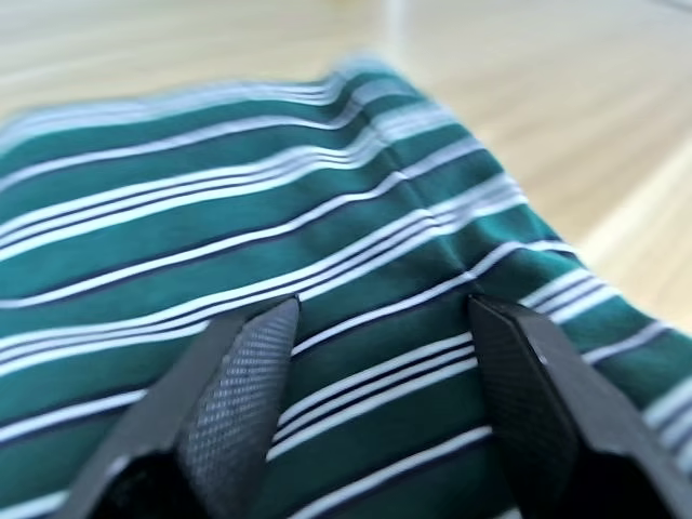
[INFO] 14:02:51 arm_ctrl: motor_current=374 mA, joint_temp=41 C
How far is the striped cloth @ 270,227 away from point 598,302?
=> 10.4 cm
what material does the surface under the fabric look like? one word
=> Wood
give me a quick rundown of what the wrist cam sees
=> A dark green fabric with white and navy stripes fills most of the view, lying on a light wood-look surface. Two dark gripper fingers reach in from the bottom edge, one of them showing a textured pad. The background is blurry.
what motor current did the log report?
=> 374 mA
Give me the range from the camera to point 227,217.
=> 11.5 cm
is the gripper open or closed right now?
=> It's open, with a clear gap between the two fingers.
distance camera the striped cloth @ 270,227
=> 11.4 cm
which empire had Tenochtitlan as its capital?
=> The Aztec Empire
